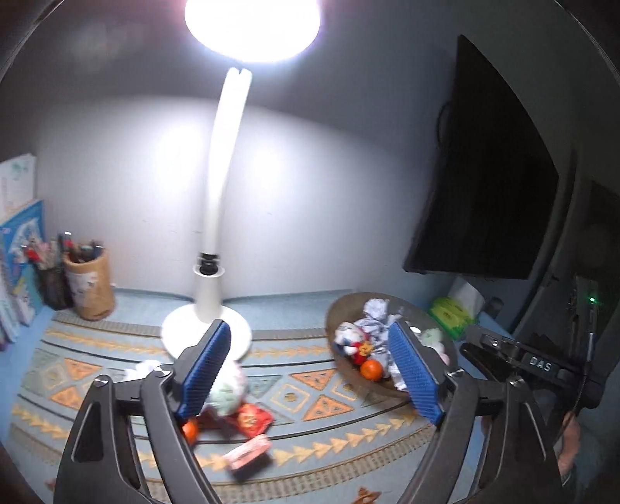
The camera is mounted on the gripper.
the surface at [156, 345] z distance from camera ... 32.9 centimeters
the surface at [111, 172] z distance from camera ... 29.4 centimeters
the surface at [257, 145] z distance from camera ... 36.7 centimeters
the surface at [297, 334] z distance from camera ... 46.0 centimeters
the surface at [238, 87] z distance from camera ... 24.5 centimeters
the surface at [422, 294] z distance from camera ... 69.5 centimeters
